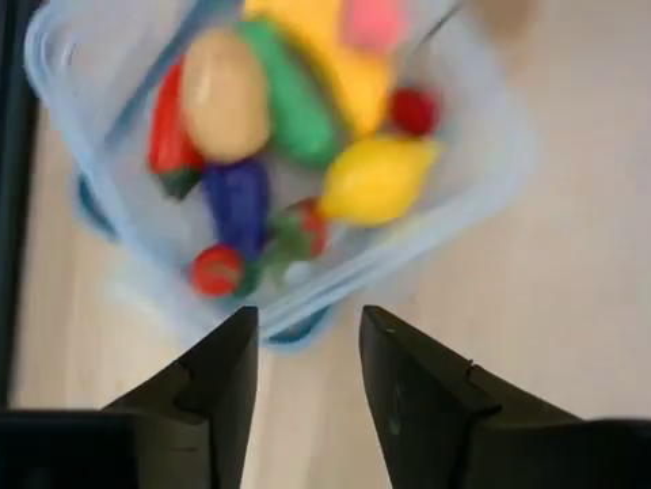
### Left or right: which direction should I push the red pepper at (x=175, y=156) to widen its gap from the photo's centre line?
left

### To push the red pepper at (x=175, y=156) toward the gripper, which side of it should your hand go on, left or right, as seen from the camera?
left

### If the purple eggplant slid into the yellow lemon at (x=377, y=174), which way would the yellow lemon get knocked from the camera's view, left or right?
right

### A lid slides in horizontally and hides the purple eggplant only after hiding the yellow lemon. From which side of the image does it enter: right or left?
right

